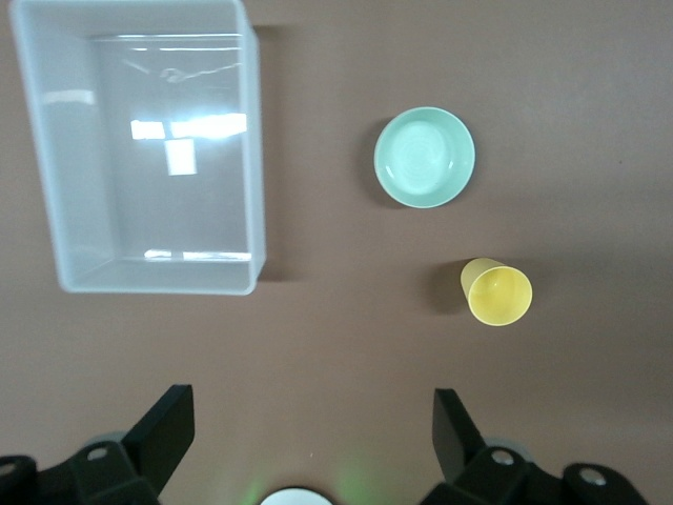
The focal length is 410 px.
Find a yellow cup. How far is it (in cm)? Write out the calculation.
Location: (496, 294)
Edges: (496, 261), (496, 325)
Span in pixels = 325 − 261 = 64 px
Real span ≈ 8.0 cm
Distance from the camera = focal length × real span / span in pixels = 410 × 8.0 / 64 = 51.2 cm
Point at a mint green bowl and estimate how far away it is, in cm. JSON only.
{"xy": [423, 157], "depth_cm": 53.5}
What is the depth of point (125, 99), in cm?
53.3
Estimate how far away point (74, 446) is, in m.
0.673
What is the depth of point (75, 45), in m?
0.503
